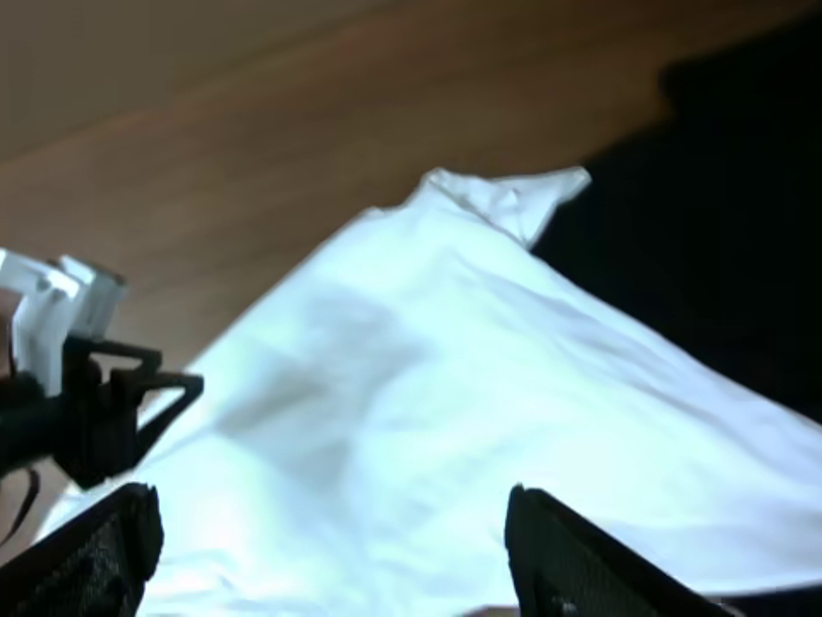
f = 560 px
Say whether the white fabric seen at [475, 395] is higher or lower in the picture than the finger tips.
higher

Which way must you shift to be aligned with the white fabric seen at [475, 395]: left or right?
right

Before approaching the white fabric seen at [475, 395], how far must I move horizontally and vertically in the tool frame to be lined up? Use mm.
right by 110; down by 174

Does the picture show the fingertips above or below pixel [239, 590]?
above

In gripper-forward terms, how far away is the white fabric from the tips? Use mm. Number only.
298

